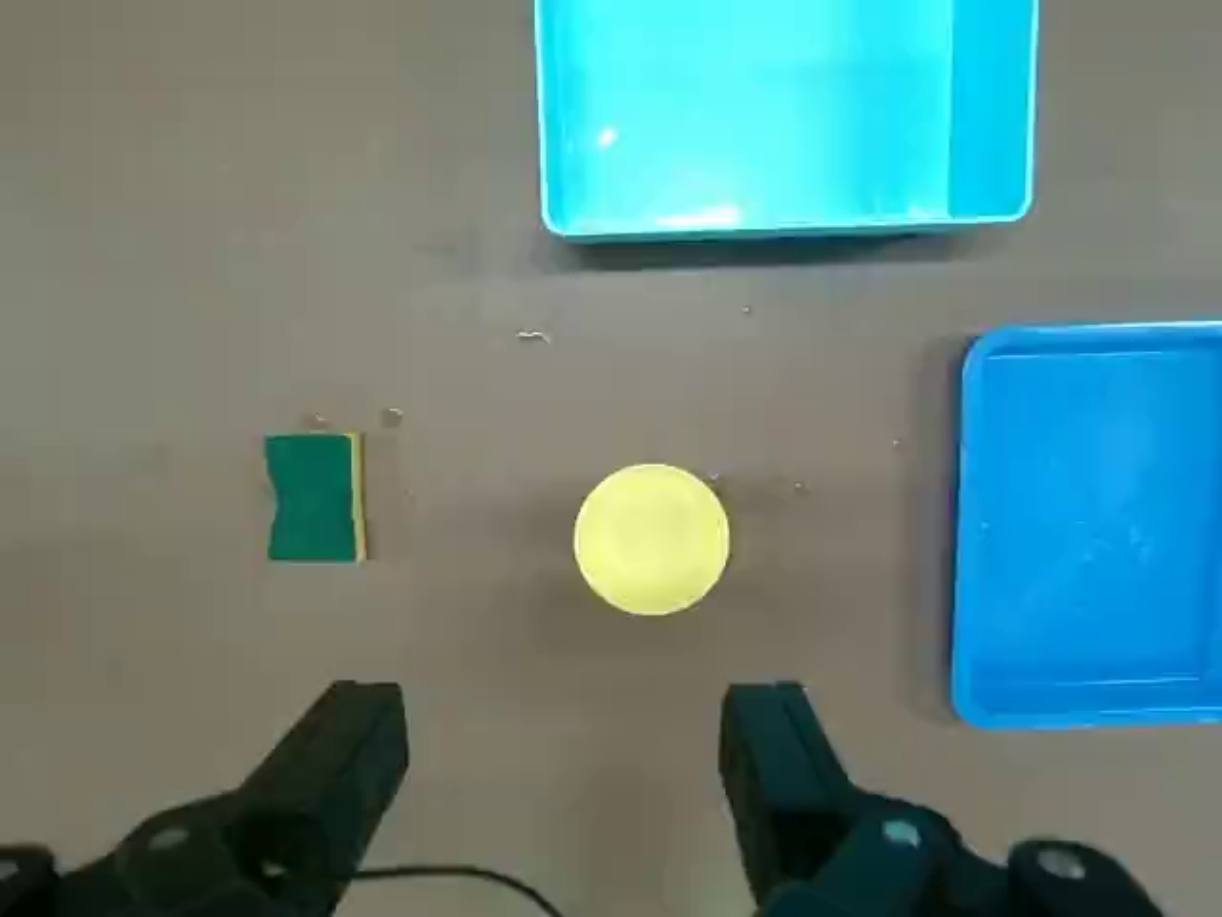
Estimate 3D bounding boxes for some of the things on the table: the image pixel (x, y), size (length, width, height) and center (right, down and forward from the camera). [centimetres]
yellow round disc: [652, 539], [11.7, 11.6, 4.1], [3.3, 6.2, 59.4] cm

